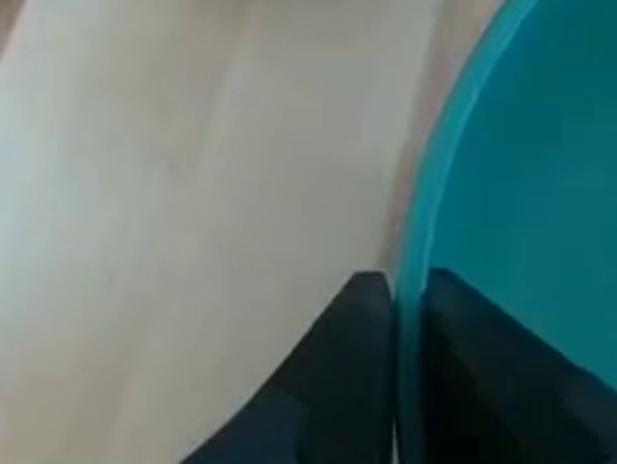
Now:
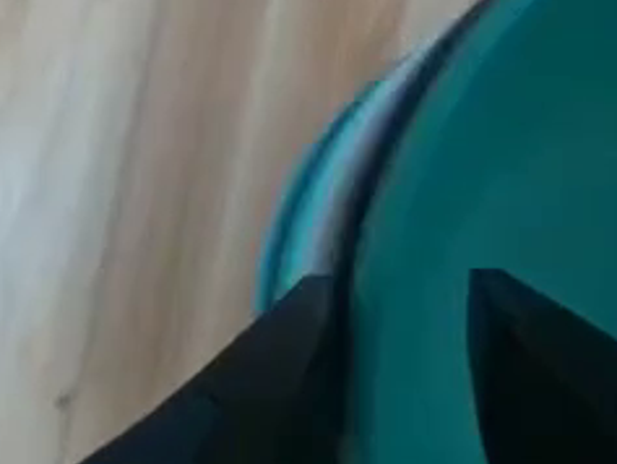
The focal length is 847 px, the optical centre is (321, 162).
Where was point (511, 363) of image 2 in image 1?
on the gripper
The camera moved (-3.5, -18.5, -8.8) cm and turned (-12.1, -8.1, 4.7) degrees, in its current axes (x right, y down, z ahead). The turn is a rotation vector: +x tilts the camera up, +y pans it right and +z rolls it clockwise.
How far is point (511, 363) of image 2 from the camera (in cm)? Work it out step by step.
Match in image 1: it moves with the camera, so can't triangulate
Depth ≈ 8.6 cm
